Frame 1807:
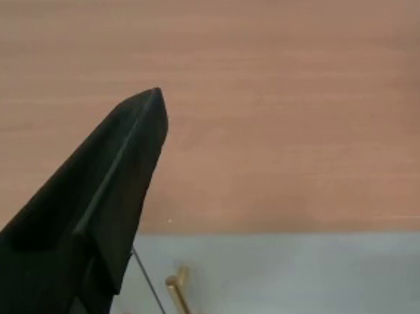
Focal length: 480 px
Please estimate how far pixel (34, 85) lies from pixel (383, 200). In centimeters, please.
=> 39.1cm
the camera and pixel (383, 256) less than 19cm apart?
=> No
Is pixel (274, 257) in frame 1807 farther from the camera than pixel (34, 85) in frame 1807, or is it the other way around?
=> Pixel (34, 85) in frame 1807
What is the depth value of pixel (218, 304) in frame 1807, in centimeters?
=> 50.1cm
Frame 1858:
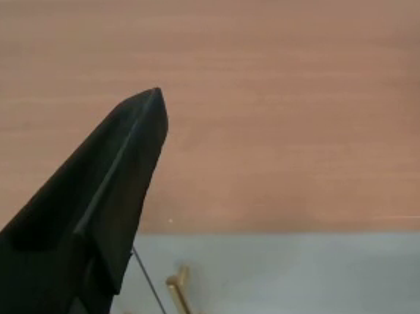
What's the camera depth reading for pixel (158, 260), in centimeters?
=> 43.5cm
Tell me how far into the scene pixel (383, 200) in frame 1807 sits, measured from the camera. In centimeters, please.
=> 36.3cm
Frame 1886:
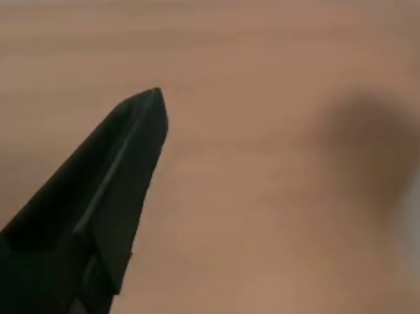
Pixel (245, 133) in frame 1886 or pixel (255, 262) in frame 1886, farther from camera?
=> Pixel (245, 133) in frame 1886
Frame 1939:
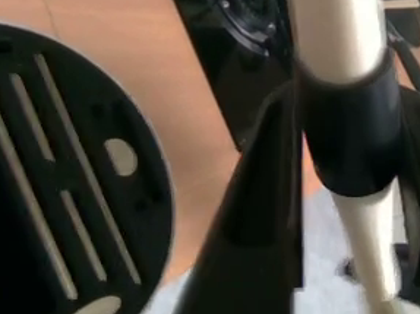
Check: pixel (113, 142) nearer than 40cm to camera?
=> Yes
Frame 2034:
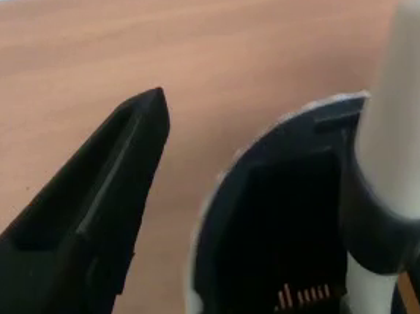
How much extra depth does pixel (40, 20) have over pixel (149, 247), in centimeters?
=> 20.0cm
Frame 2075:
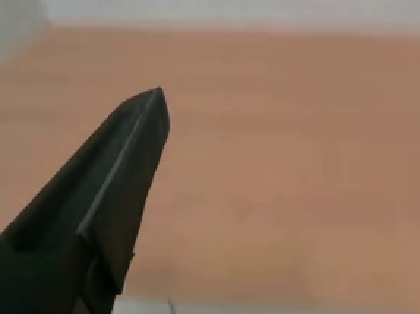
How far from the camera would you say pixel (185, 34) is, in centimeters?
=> 86.2cm
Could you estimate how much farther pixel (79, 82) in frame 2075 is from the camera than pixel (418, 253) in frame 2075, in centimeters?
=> 34.7cm
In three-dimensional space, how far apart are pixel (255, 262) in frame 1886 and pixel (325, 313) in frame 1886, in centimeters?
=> 8.9cm
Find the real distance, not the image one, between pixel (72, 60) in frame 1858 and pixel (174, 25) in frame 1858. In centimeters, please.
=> 12.7cm
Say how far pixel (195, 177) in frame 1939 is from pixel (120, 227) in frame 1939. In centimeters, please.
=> 34.6cm
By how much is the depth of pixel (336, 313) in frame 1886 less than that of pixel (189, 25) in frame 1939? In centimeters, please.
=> 18.8cm
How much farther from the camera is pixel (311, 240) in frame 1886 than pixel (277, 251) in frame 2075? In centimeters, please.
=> 9.1cm
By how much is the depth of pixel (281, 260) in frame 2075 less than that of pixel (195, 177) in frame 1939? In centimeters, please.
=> 14.3cm
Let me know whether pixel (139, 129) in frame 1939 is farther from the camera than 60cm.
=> No
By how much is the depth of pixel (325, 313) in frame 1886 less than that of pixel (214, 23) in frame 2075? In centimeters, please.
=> 42.1cm
